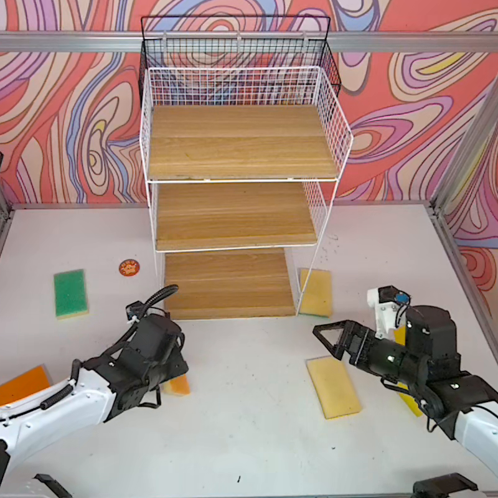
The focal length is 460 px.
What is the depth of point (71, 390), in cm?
55.9
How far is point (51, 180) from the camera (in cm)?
120.9
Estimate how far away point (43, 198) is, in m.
1.252
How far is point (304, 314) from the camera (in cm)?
101.1
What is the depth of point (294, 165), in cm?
72.3
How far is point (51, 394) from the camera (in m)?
0.527
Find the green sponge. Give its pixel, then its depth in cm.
(70, 286), 104.8 cm
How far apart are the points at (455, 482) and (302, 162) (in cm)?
53.2
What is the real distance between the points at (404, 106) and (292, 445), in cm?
79.6
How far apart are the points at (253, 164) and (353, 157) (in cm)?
57.0
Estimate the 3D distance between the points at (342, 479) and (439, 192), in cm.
82.5
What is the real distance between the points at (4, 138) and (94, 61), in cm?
31.0
